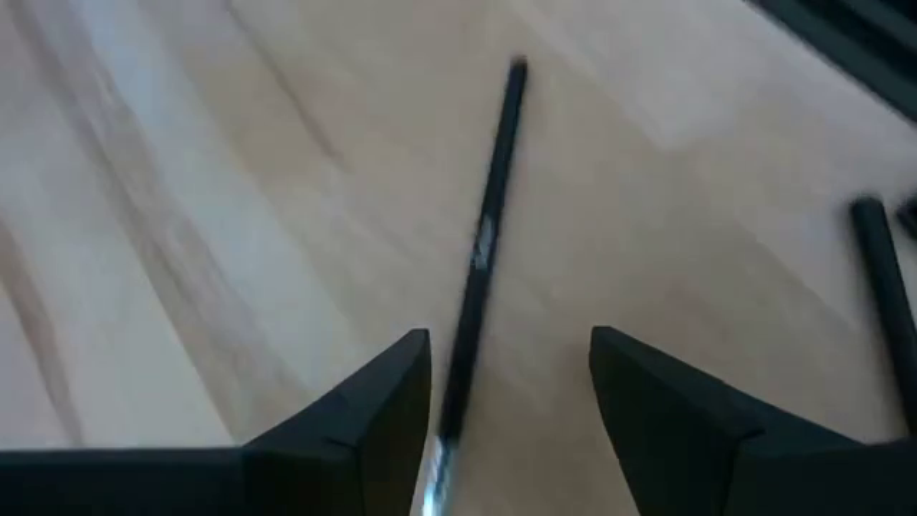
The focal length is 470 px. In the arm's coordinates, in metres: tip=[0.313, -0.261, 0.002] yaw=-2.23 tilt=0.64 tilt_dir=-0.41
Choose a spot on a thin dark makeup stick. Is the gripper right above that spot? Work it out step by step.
Thin dark makeup stick: at (466, 343)
Going straight down, the gripper lands at: (508, 346)
Offset right in the image ~ -0.011 m
Offset up in the image ~ 0.001 m
Image right, in the arm's axes = (cos(yaw), sin(yaw)) = (cos(-2.23), sin(-2.23)) = (-0.612, -0.790)
Image up, in the arm's axes = (-sin(yaw), cos(yaw)) = (0.790, -0.612)
Move = offset right * image right + offset up * image up = -0.011 * (-0.612, -0.790) + 0.001 * (0.790, -0.612) = (0.008, 0.008) m
Goal = tip + move = (0.313, -0.261) + (0.008, 0.008) = (0.321, -0.253) m
Length of the move = sqrt(0.008**2 + 0.008**2) = 0.011 m
Lined up (within 0.02 m)? 0.011 < 0.02, so yes
